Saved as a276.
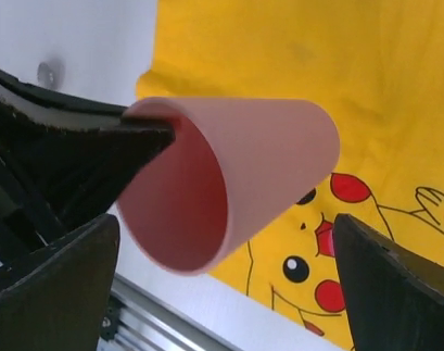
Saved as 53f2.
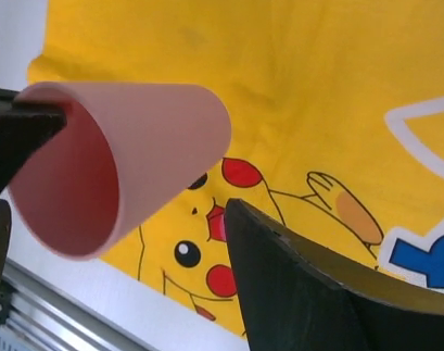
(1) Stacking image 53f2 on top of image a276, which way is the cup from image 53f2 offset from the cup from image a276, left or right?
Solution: left
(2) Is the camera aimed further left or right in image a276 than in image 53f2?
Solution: left
